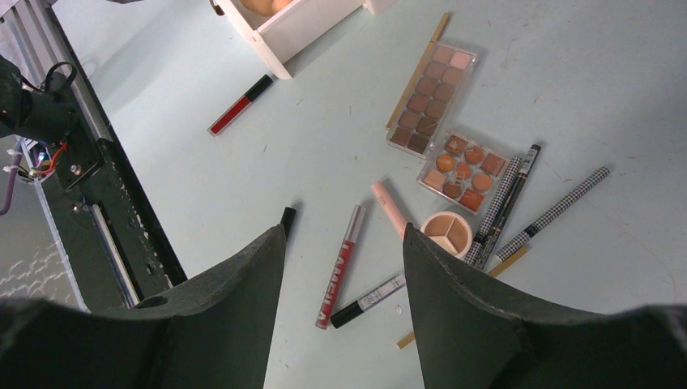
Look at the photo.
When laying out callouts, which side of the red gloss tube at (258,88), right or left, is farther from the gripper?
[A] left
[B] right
A
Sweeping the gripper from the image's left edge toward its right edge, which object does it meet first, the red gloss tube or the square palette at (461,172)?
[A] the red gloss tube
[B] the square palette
A
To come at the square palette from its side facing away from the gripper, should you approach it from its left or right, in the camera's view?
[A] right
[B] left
A
